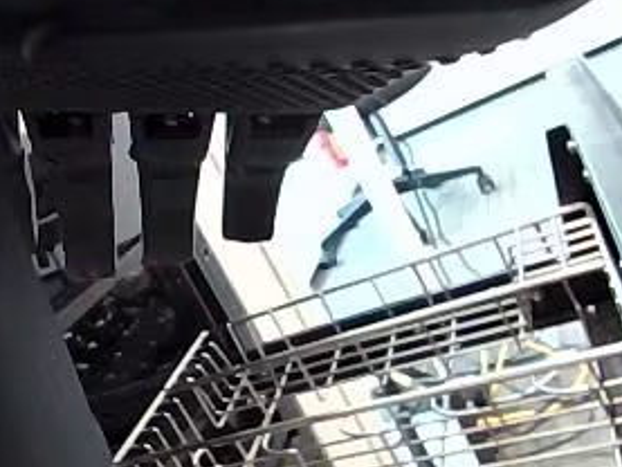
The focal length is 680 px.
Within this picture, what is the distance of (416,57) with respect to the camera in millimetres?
74

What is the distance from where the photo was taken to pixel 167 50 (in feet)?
0.214

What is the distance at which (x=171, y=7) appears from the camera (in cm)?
5.8

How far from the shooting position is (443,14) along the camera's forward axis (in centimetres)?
6.7

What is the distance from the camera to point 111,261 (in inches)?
6.37

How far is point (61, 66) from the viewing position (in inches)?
2.60

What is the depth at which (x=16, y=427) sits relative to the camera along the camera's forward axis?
0.202ft

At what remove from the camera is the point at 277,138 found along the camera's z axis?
133 mm
